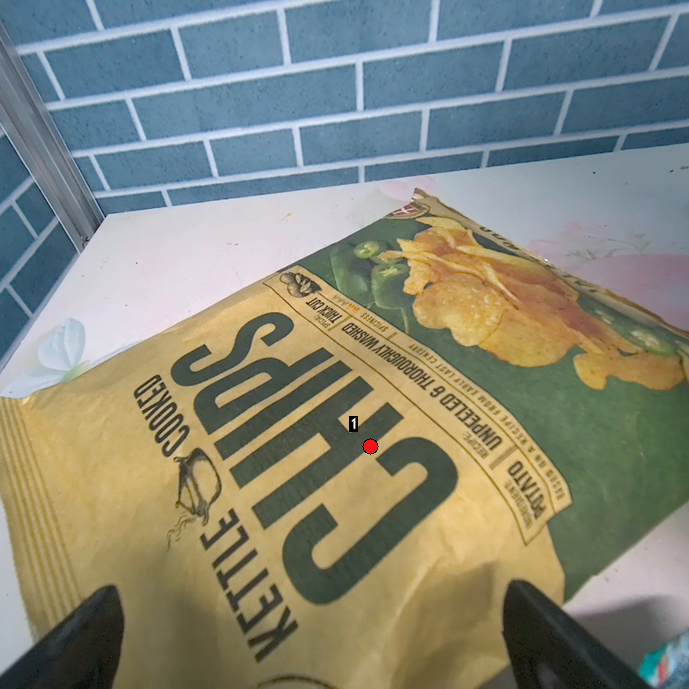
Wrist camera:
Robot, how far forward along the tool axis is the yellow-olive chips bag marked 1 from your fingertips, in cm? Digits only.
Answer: 3.7
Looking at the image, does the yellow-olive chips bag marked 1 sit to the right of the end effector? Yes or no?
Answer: yes
